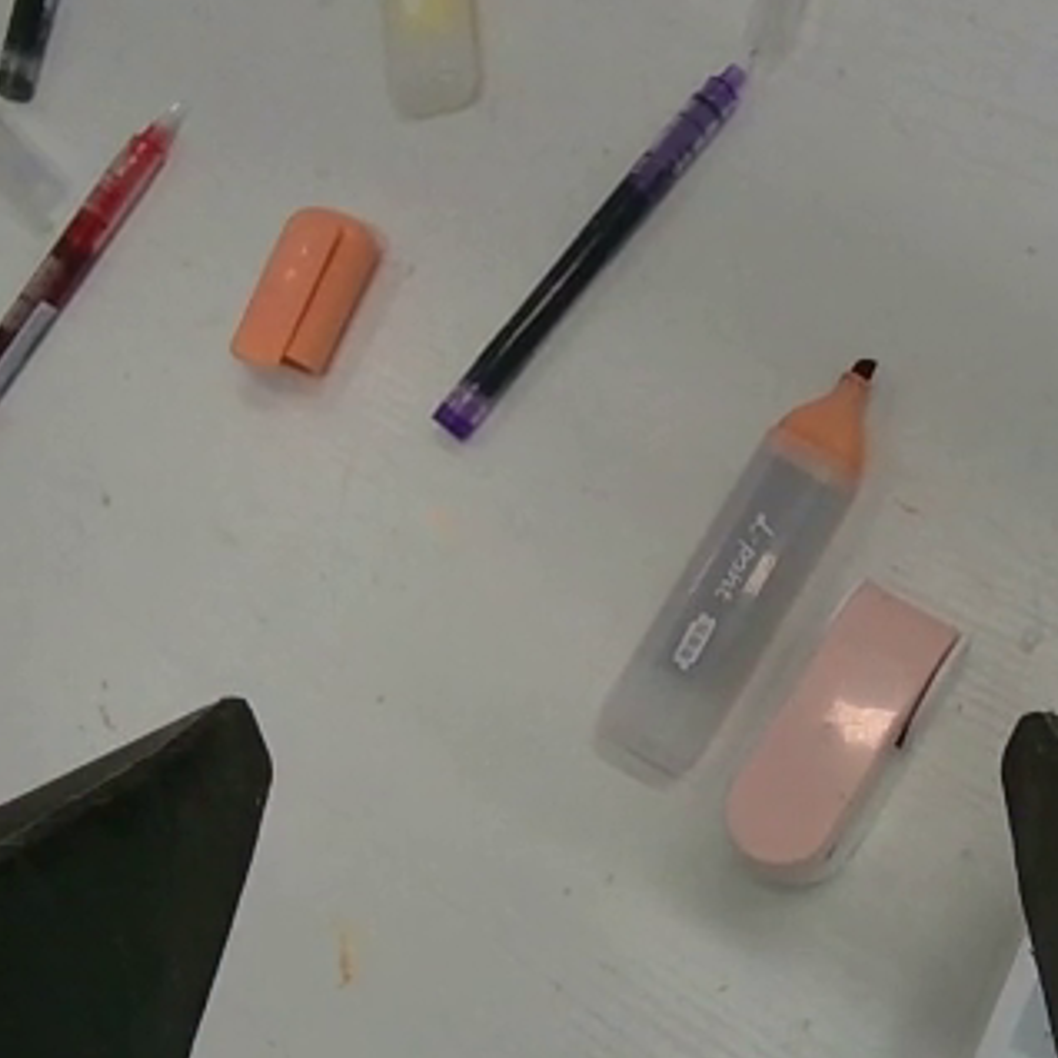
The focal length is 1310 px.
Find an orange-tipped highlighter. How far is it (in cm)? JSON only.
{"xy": [710, 630], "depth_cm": 28.8}
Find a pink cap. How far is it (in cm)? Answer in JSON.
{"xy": [806, 780], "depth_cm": 25.2}
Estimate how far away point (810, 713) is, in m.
0.257
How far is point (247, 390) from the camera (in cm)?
33.8
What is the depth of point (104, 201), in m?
0.352
